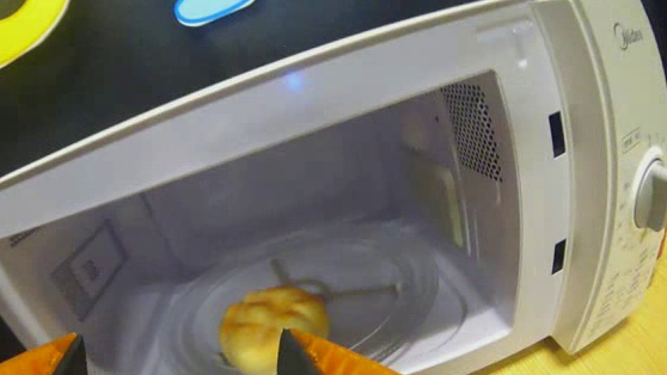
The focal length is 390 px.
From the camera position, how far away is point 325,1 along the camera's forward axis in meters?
0.429

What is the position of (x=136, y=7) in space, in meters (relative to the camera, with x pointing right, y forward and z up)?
(-0.230, 0.408, 0.272)

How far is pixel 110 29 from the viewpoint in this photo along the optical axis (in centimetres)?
41.1

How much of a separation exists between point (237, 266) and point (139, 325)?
12.3 cm

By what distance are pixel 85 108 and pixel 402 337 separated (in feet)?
1.593

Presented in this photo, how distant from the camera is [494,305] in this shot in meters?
0.235

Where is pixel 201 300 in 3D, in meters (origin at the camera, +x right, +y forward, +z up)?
(-0.108, 0.310, -0.113)

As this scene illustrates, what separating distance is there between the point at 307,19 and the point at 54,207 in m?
0.398

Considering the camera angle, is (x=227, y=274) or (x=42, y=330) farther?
(x=227, y=274)

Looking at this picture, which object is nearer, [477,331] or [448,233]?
[477,331]

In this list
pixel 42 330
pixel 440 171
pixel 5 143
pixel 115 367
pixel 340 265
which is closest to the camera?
pixel 42 330

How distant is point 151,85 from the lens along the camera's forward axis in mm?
442

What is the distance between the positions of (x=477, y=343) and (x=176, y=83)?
0.450m

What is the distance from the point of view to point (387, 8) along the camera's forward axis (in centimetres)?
44.0

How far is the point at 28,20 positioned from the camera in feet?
1.254

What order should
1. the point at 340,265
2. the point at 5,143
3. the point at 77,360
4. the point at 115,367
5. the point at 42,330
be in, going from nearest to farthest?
the point at 77,360, the point at 42,330, the point at 115,367, the point at 340,265, the point at 5,143

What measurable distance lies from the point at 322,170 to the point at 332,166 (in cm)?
1.2

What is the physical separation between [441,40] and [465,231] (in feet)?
0.534

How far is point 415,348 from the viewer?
22.6 centimetres

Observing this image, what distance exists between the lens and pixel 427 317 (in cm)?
25.2

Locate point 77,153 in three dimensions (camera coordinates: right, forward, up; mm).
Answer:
(-95, 124, 15)

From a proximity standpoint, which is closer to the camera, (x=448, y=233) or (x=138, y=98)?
(x=448, y=233)

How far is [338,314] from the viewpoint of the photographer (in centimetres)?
27.7
